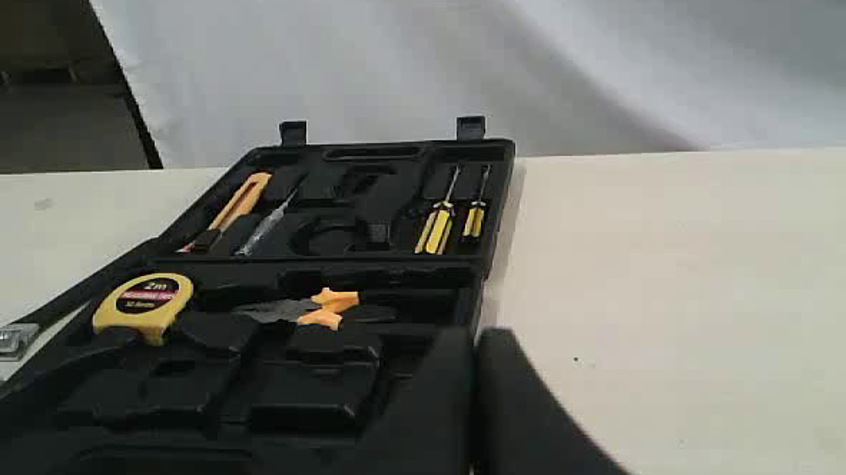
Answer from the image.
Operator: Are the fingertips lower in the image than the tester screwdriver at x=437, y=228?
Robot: Yes
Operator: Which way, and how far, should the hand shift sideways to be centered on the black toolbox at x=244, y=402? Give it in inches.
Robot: Left by 4.7 inches
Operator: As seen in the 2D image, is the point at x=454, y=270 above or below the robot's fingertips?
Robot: Above
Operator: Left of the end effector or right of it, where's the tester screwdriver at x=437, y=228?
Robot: Left
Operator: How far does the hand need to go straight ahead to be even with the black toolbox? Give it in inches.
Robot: 9.5 inches
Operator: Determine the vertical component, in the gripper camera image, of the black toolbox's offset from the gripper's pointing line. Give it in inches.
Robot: Down by 6.9 inches
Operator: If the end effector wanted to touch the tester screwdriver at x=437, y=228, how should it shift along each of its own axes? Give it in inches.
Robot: Left by 0.5 inches / down by 5.4 inches / forward by 16.0 inches
